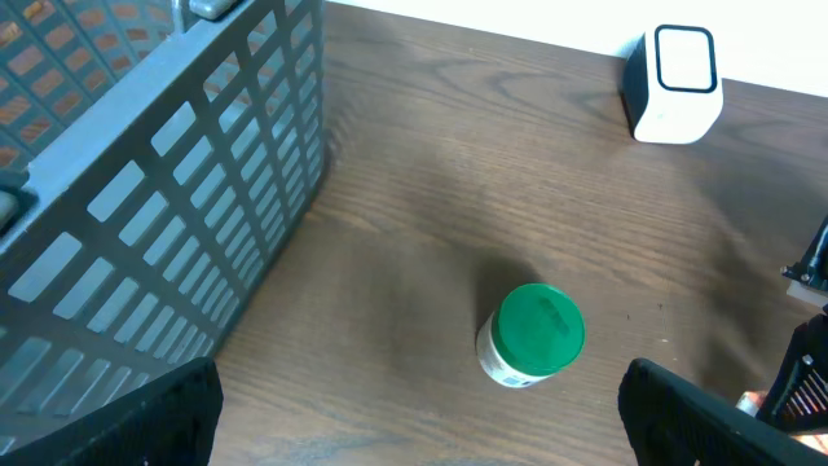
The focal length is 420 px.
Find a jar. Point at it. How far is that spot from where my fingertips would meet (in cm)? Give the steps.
Where the fingertips would meet: at (413, 382), depth ≈ 9.5 cm
Jar: at (533, 333), depth ≈ 30.9 cm
Forward = object depth - fingertip depth = 30.9 - 9.5 = 21.4 cm
Right of the fingertips ≈ 8.6 cm
Down from the fingertips ≈ 4.0 cm
Total distance = √(forward² + right² + down²) = √(21.4² + 8.6² + 4.0²) = 23.4 cm
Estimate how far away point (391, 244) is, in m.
0.426
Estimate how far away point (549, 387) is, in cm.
37.2
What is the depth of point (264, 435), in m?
0.341
